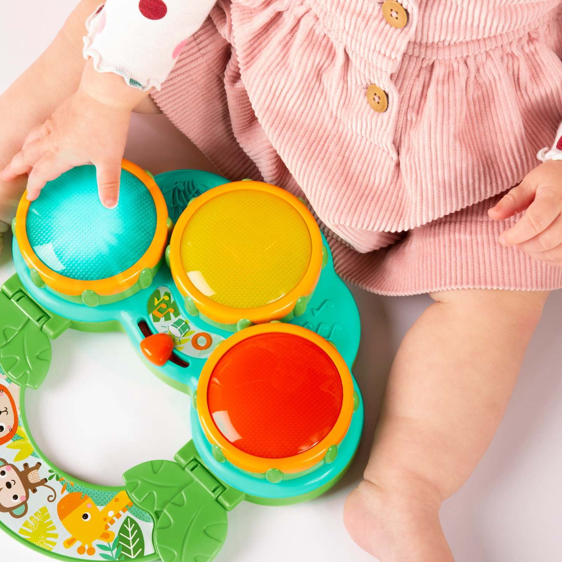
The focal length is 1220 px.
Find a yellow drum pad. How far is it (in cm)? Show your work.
Location: (246, 252)
Opposite edges: (170, 261), (321, 243)
Size in pixels = sqrt((321 - 170)^2 + (261 - 243)^2) = 152 px
Actual size ≈ 9.3 cm
Distance = focal length * actual size / size in pixels = 1220 * 9.3 / 152 = 74.6 cm
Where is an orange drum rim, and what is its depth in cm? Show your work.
Location: (290, 460)
Opposite edges: (197, 410), (353, 401)
Size in pixels = sqrt((353 - 197)^2 + (410 - 401)^2) = 156 px
Actual size ≈ 9.0 cm
Distance = focal length * actual size / size in pixels = 1220 * 9.0 / 156 = 70.4 cm
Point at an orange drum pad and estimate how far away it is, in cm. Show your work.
Location: (276, 398)
Opposite edges: (197, 405), (352, 390)
Size in pixels = sqrt((352 - 197)^2 + (405 - 390)^2) = 156 px
Actual size ≈ 9.1 cm
Distance = focal length * actual size / size in pixels = 1220 * 9.1 / 156 = 71.2 cm
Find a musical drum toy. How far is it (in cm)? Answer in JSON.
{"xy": [192, 331], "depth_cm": 76.0}
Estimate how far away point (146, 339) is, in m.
0.752
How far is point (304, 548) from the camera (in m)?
0.748
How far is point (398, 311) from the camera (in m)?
0.802
